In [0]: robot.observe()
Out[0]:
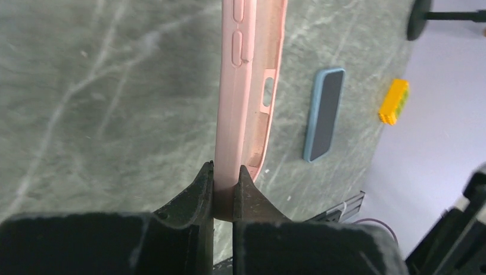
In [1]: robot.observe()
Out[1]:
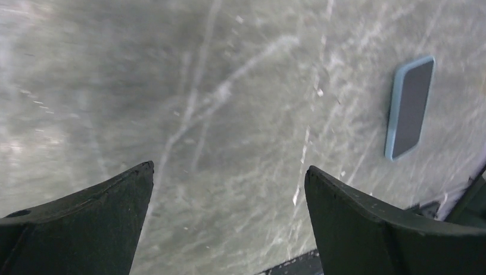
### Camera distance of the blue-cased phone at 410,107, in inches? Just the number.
14.7

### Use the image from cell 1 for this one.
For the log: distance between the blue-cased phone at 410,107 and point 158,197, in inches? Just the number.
14.3

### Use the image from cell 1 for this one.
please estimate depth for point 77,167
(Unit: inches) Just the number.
7.6

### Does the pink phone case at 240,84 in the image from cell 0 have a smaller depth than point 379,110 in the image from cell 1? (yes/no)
Yes

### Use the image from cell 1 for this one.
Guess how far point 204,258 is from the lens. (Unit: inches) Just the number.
11.6

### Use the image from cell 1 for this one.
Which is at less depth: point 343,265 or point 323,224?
point 343,265

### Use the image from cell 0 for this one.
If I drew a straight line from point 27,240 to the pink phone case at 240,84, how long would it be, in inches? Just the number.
3.1

